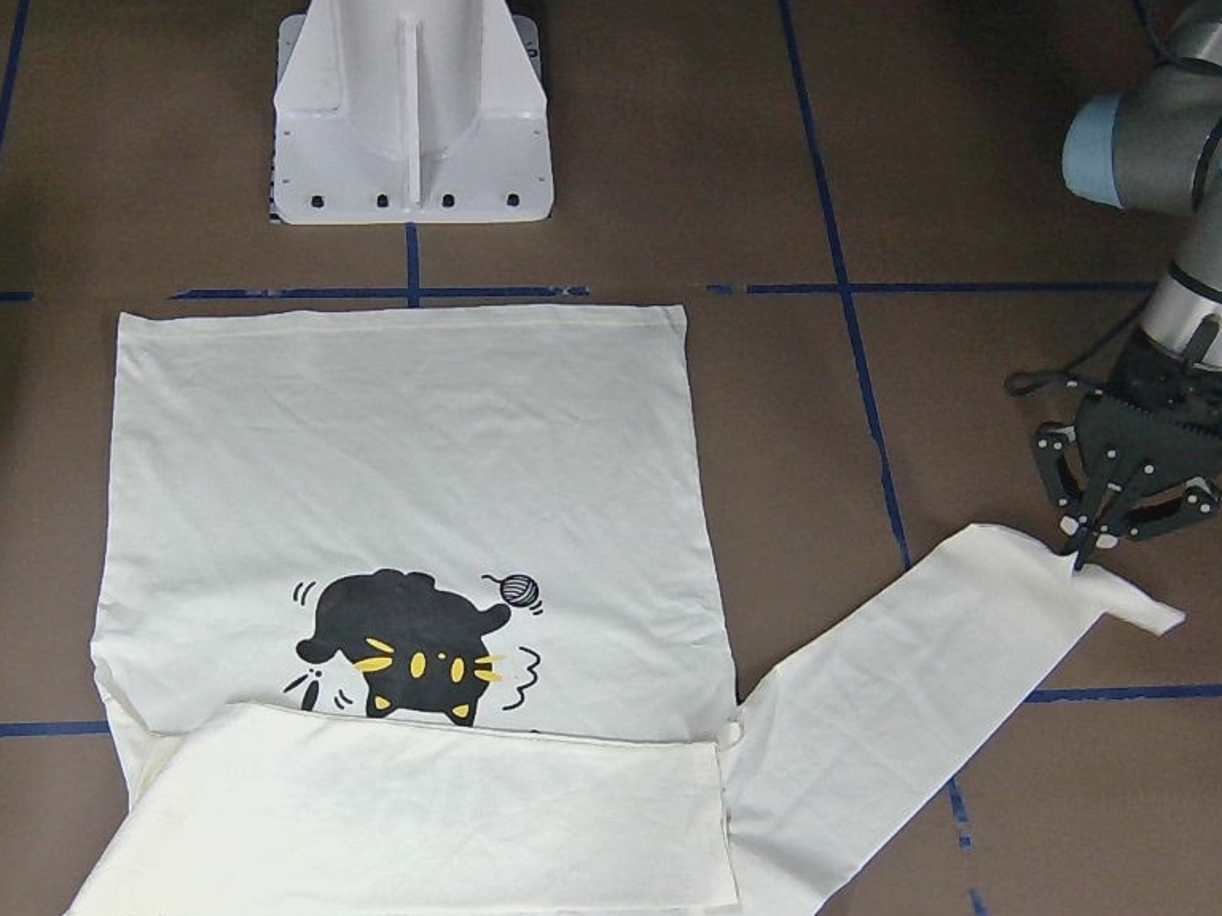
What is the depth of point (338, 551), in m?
0.884
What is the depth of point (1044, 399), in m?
0.977
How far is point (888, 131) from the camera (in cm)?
111.6
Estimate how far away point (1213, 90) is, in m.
0.750
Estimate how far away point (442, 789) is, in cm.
80.7
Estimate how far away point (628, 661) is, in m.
0.857
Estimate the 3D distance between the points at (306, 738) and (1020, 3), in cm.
109.3
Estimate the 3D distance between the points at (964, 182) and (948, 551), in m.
0.411
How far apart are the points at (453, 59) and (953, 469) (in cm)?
56.4
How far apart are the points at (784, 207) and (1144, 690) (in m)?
0.540
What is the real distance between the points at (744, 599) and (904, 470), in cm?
19.4
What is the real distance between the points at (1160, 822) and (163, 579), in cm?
78.1
